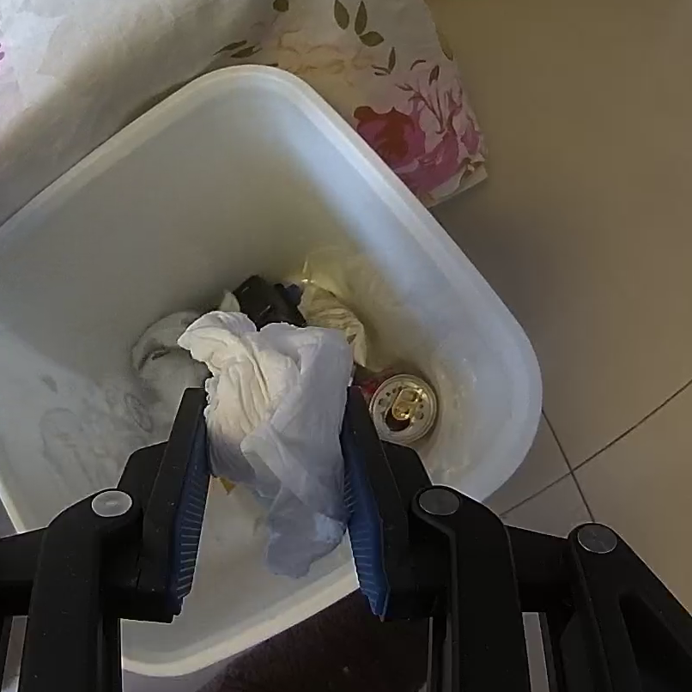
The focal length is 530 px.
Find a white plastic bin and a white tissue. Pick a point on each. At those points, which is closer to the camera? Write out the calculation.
White plastic bin: at (242, 179), depth ≈ 30.9 cm
White tissue: at (280, 379), depth ≈ 10.3 cm
Compare the depths: 10.3 < 30.9
Answer: white tissue
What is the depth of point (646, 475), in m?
0.358
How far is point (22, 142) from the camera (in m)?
0.206
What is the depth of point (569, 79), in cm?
48.4
